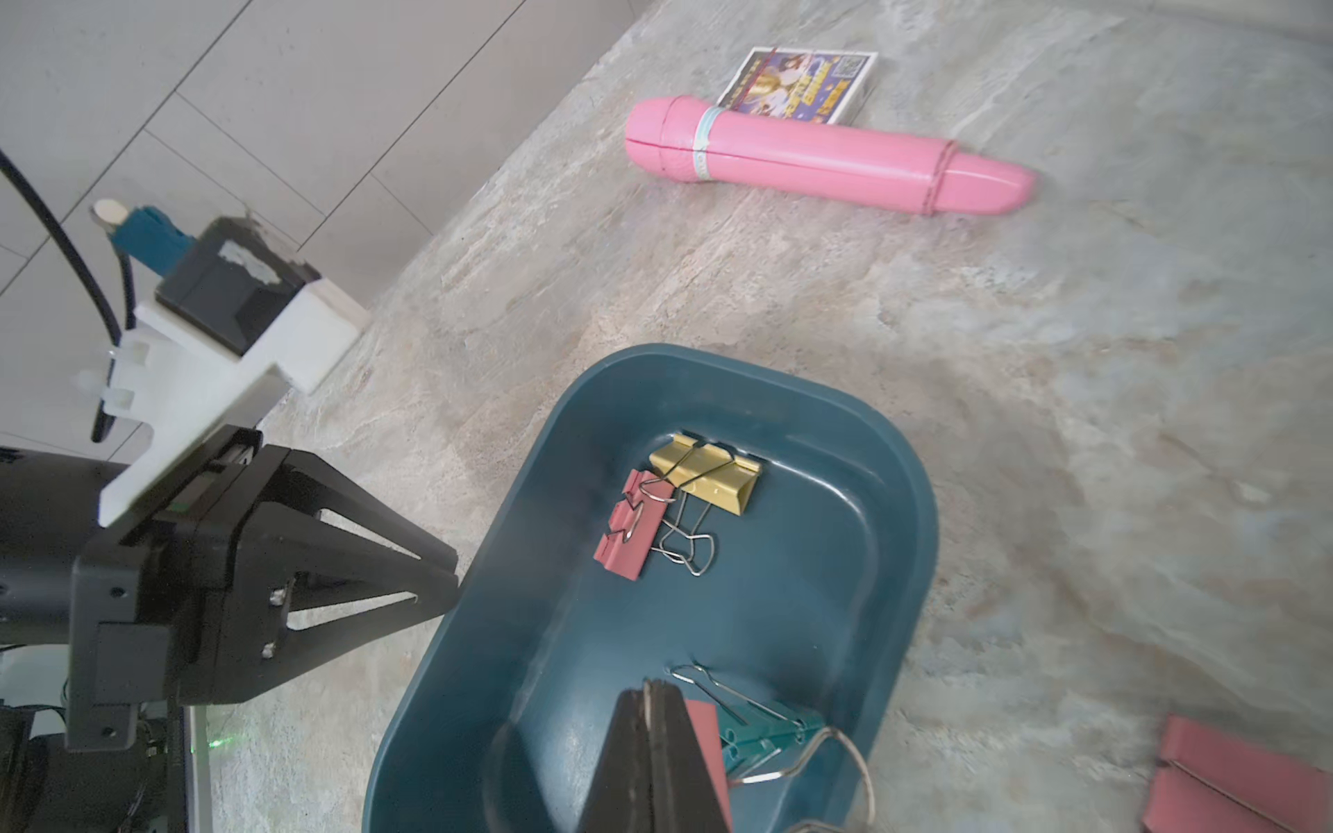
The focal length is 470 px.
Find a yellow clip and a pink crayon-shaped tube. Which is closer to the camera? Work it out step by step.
Yellow clip: at (691, 464), depth ~ 23.4 cm
Pink crayon-shaped tube: at (687, 140), depth ~ 29.0 cm
Compare the depths: 23.4 < 29.0
Closer: yellow clip
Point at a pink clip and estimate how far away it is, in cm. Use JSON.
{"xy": [636, 516], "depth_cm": 24.1}
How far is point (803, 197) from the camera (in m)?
0.28
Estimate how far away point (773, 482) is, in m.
0.23
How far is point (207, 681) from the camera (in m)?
0.16
